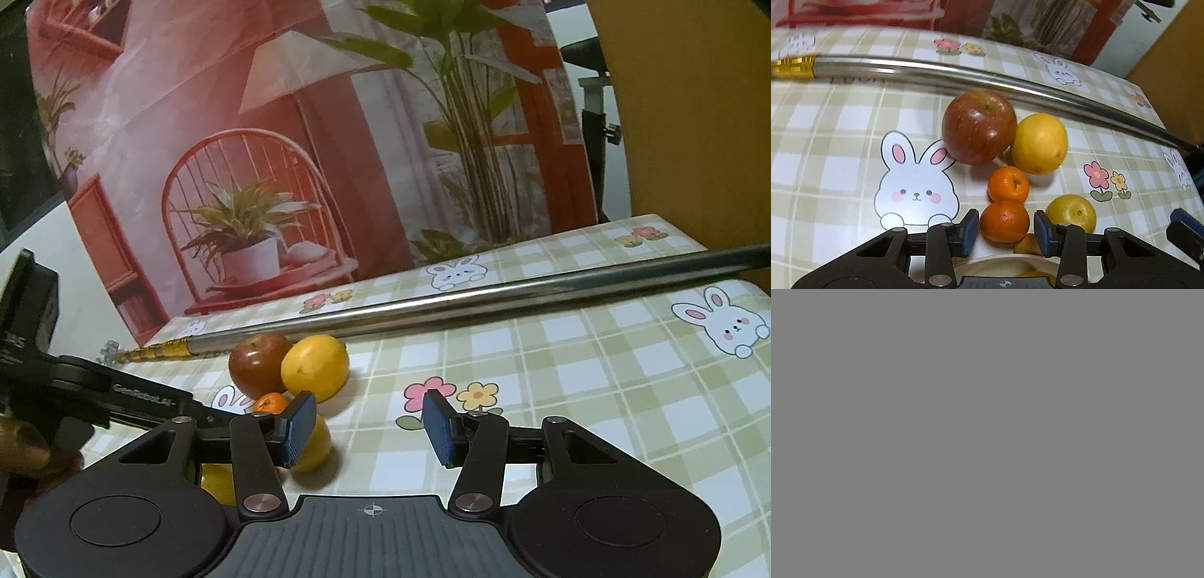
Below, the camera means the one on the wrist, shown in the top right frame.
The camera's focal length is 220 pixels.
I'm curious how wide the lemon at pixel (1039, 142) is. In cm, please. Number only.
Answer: 4.6
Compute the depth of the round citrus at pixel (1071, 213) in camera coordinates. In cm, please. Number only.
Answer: 15.9
